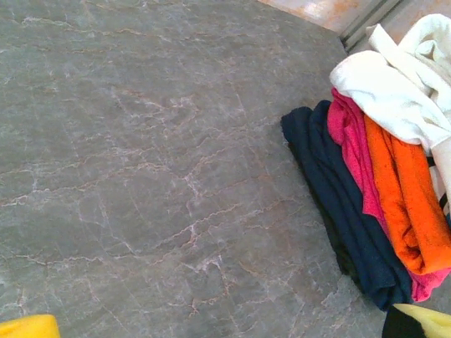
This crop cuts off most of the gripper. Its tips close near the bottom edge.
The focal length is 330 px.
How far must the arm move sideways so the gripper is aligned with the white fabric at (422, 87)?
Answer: Right 17.6 centimeters.
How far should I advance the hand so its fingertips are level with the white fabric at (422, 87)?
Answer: 23.5 centimeters.
